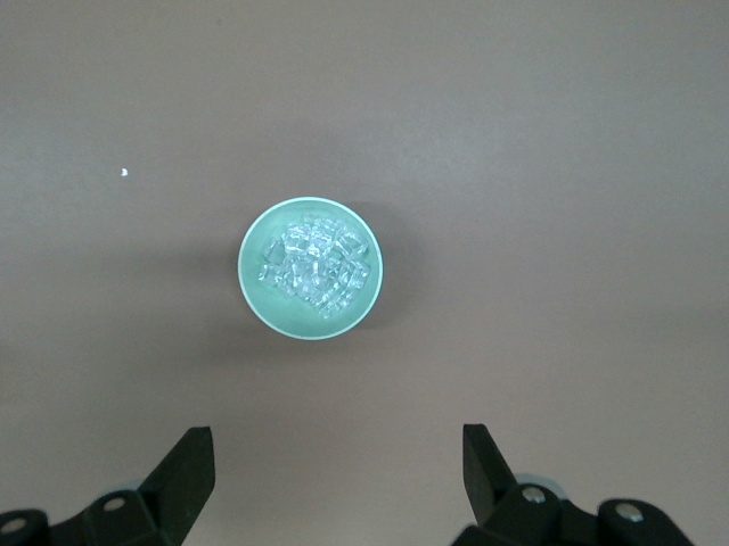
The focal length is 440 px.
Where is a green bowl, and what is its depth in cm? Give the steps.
Pixel: (289, 315)
Opposite edges: (238, 268), (382, 268)
Apparent size = 382 - 238 = 144 px
Actual size: about 13.5 cm
Distance = focal length * actual size / apparent size = 440 * 13.5 / 144 = 41.2 cm
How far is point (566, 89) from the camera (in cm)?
43.1
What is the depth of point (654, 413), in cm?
48.9
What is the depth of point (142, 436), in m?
0.497
